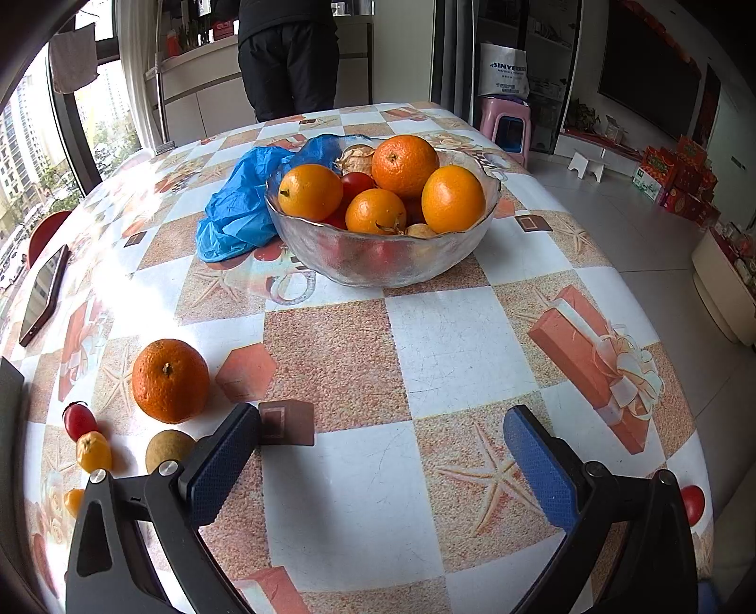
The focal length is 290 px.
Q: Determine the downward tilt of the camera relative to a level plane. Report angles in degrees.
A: approx. 51°
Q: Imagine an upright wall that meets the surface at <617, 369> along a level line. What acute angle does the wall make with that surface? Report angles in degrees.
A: approx. 84°
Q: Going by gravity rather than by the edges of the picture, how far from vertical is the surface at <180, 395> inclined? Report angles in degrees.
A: approx. 34°
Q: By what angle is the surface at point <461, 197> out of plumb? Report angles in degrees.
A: approx. 49°
